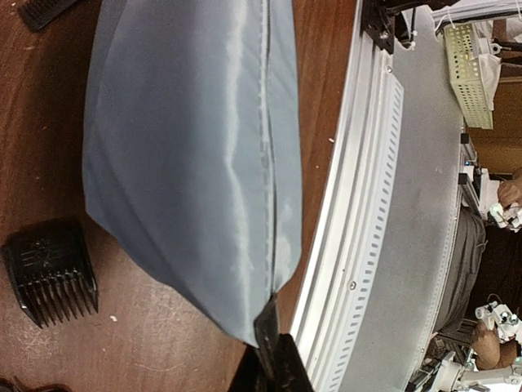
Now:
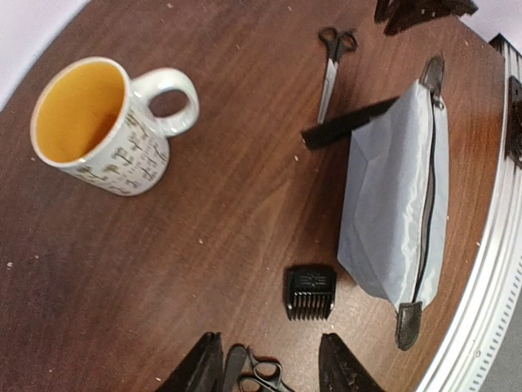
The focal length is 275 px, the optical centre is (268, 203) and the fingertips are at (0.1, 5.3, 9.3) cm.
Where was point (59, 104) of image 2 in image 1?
out of view
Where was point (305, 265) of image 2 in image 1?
[29, 227]
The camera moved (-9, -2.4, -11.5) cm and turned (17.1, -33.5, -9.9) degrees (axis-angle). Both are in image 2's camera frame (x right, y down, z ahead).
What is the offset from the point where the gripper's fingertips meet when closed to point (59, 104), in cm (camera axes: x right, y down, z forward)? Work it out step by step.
In image 1: out of view, so can't triangulate
Estimated depth ≈ 17.0 cm
Right of the camera ≈ -17.1 cm
Down from the camera ≈ -8.1 cm
From the fingertips = (right, down, depth) − fingertips = (-17.1, -8.1, 17.0) − (0.1, 5.3, 9.3) = (-17.2, -13.4, 7.7) cm
If I closed now, would that point be between the fingertips? no
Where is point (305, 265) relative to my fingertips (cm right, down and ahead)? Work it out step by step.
In image 1: (29, 227)
Lens distortion: too large to triangulate
Estimated depth ≈ 27.1 cm
Right of the camera = (x − centre x) × depth ÷ focal length = (305 − 268) × 27.1 ÷ 275 = 3.6 cm
Down from the camera = (y − centre y) × depth ÷ focal length = (265 − 203) × 27.1 ÷ 275 = 6.1 cm
From the fingertips = (right, down, depth) − fingertips = (3.6, 6.1, 27.1) − (0.1, 5.3, 9.3) = (3.5, 0.8, 17.8) cm
If I closed now, would that point be between the fingertips? no
